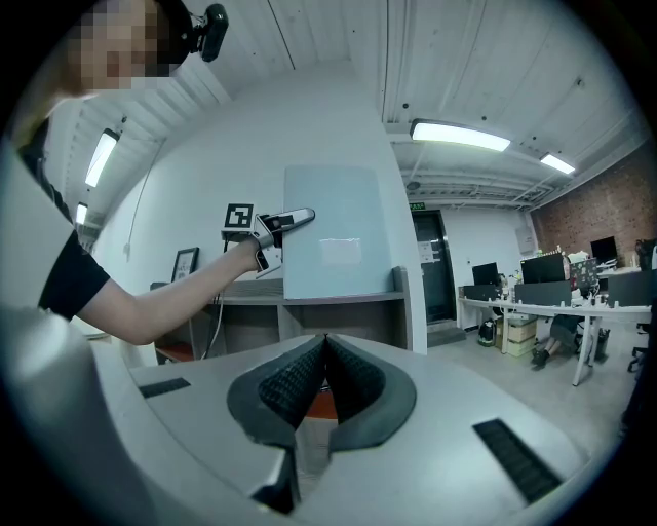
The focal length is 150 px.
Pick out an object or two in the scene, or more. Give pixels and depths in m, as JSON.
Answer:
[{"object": "board", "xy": [334, 231], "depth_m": 0.336}]

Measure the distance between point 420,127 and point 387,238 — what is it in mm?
1356

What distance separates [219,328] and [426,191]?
3.589 m

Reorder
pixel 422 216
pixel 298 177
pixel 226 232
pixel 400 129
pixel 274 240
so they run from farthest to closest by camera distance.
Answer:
pixel 422 216 > pixel 400 129 > pixel 298 177 > pixel 274 240 > pixel 226 232

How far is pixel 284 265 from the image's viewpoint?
0.314 m

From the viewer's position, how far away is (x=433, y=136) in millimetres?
990

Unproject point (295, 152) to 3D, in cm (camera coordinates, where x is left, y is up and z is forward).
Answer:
(13.5, 42.9, 53.8)

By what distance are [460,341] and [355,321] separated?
130.12 inches

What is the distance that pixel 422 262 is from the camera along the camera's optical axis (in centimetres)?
296.6

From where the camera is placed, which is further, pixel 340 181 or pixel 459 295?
pixel 459 295

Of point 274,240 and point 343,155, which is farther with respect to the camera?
point 343,155

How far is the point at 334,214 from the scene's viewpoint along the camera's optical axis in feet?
1.120

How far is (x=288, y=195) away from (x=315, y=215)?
80 mm

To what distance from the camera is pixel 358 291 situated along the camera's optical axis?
0.325 meters

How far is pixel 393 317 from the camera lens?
1.190 feet

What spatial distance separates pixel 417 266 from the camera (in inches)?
15.74

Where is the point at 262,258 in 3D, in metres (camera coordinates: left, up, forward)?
(0.135, 0.004, 0.298)

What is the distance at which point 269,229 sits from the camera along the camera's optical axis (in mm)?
296
